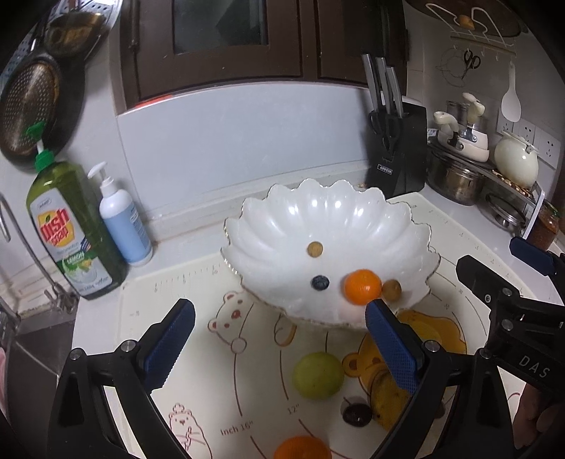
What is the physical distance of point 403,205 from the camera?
1.003ft

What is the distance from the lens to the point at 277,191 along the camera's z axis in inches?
14.17

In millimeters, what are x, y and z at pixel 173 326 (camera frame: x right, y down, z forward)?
(-48, 39, 84)

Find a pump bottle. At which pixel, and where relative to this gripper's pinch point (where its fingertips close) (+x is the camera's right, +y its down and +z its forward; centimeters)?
(122, 219), offset (-23.6, -6.6, 13.2)

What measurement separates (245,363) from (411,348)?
188mm

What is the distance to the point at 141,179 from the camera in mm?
310

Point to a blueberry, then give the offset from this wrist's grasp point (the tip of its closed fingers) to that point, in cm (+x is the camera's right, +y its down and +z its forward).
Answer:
(320, 282), offset (5.0, 1.8, 13.1)

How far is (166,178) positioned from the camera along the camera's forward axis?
332 mm

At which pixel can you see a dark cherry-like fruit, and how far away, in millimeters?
(357, 414), 136 millimeters

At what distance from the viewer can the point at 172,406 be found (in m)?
0.16

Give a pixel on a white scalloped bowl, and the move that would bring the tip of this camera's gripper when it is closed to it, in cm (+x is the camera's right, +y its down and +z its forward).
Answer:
(353, 219), offset (12.8, -7.1, 23.1)

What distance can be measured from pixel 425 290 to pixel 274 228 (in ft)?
0.79

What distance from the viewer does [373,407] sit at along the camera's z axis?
14.0 centimetres

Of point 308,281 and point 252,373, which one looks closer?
point 252,373

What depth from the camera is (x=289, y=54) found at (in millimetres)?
335

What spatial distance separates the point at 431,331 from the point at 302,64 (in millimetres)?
528

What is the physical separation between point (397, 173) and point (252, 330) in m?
0.42

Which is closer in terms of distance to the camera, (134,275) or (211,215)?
(134,275)

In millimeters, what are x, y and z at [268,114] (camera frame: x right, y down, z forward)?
(-20, -228, 347)

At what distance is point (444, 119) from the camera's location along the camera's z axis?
1.005 feet

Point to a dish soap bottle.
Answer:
[67, 226]

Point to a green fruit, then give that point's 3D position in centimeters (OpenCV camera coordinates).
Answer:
(319, 375), at (3.3, 11.4, 15.6)

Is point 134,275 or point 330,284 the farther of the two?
point 134,275
